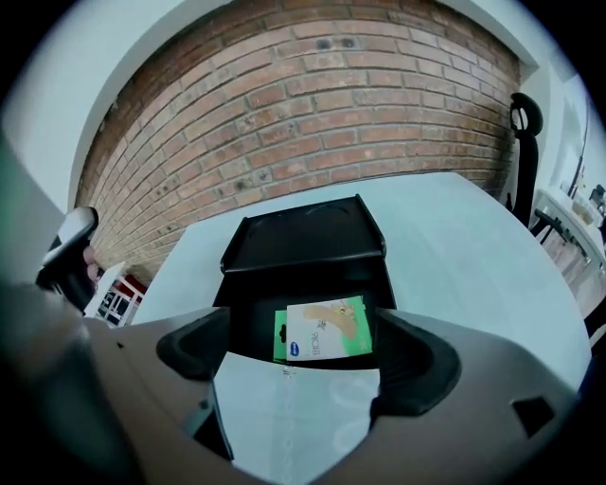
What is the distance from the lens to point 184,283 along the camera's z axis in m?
0.305

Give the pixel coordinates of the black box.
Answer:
(246, 313)

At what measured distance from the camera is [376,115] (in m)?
0.313

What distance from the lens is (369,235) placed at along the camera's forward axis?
0.174 metres

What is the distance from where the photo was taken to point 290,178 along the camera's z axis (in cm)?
46.0

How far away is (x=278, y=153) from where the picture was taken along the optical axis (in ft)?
1.322

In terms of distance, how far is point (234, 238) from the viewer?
0.762 feet

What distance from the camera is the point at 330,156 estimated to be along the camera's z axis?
0.410m

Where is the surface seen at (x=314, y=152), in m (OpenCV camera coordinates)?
(0.038, -0.272, 0.403)

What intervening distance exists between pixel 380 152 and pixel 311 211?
368 millimetres

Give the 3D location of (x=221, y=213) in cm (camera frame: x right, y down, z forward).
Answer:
(-34.1, -11.1, 54.4)

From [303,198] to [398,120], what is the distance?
0.401 meters

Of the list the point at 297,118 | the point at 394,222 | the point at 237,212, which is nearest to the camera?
the point at 394,222

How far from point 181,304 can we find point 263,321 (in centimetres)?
23.1

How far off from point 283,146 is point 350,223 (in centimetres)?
34.7

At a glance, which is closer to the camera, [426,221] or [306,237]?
[306,237]

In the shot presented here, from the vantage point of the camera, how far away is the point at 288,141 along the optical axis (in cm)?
37.9

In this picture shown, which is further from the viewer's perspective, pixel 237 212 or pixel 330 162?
pixel 237 212

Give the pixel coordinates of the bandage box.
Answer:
(324, 331)
